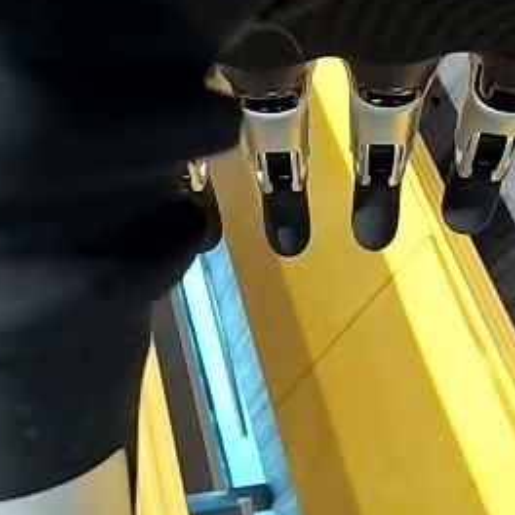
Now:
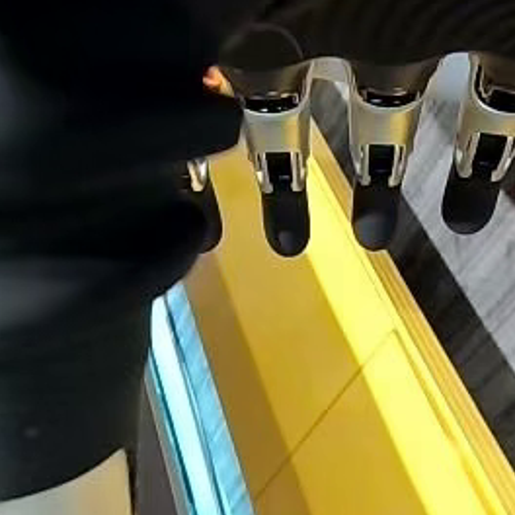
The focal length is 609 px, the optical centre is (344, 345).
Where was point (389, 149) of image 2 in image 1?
on the gripper
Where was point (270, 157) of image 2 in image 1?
on the gripper
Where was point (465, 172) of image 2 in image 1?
on the gripper
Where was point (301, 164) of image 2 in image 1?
on the gripper
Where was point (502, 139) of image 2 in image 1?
on the gripper
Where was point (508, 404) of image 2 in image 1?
out of view
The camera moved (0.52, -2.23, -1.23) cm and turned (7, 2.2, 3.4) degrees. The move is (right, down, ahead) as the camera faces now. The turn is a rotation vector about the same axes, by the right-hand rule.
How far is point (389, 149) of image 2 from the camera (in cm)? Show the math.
Same point in image 1: it moves with the camera, so can't triangulate
Estimated depth ≈ 16.2 cm
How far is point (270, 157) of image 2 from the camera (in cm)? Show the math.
Same point in image 1: it moves with the camera, so can't triangulate
Estimated depth ≈ 16.0 cm
